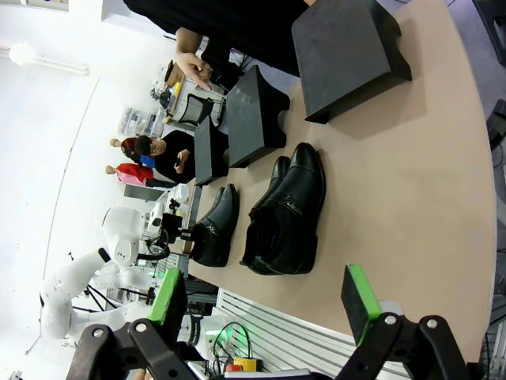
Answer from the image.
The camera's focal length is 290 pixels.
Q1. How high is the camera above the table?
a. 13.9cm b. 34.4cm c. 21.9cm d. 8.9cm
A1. b. 34.4cm

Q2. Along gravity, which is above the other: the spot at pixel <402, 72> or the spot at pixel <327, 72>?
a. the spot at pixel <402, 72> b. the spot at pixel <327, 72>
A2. b. the spot at pixel <327, 72>

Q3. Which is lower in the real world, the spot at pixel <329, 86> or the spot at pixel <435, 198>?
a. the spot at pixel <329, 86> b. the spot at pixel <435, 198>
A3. b. the spot at pixel <435, 198>

